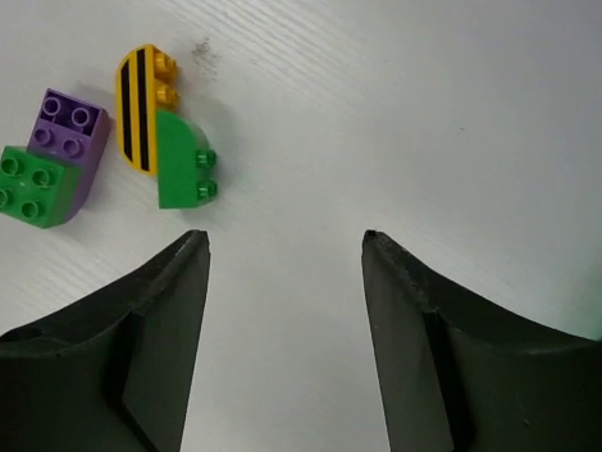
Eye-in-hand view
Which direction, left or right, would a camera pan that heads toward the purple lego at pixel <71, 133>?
left
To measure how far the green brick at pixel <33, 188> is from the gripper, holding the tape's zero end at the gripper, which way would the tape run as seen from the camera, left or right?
left
